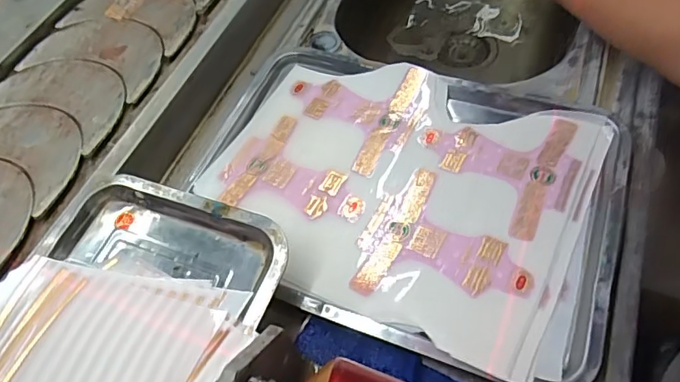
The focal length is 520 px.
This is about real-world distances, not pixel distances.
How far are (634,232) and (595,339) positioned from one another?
112 mm

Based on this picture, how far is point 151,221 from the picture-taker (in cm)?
44.3

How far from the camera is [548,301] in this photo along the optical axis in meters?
0.415

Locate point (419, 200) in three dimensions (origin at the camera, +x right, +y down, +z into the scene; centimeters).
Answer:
(7.4, 0.9, 48.1)

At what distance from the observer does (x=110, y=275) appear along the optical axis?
1.367ft

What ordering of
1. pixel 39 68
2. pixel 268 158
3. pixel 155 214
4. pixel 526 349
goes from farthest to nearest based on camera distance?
pixel 39 68, pixel 268 158, pixel 155 214, pixel 526 349

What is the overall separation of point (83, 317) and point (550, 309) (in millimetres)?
364

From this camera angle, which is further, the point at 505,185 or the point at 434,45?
the point at 434,45

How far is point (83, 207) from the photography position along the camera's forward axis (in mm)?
455

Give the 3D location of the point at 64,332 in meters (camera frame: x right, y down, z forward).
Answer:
(-0.211, 0.108, 0.393)

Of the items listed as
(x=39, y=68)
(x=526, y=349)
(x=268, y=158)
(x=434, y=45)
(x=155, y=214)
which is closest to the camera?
(x=526, y=349)

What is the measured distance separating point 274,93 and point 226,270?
0.779 feet

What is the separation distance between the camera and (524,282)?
1.398 ft

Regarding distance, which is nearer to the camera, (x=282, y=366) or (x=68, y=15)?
(x=282, y=366)

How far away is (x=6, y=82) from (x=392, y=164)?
457 millimetres

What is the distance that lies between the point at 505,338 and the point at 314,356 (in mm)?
149

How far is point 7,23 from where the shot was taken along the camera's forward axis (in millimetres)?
644

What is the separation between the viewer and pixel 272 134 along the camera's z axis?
1.769 ft

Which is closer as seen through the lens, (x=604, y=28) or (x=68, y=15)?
(x=604, y=28)

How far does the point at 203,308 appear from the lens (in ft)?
1.284

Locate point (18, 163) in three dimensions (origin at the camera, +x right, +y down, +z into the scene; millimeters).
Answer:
(-332, -29, 525)

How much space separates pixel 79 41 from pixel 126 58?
0.265 feet

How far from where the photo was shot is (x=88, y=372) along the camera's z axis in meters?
0.382
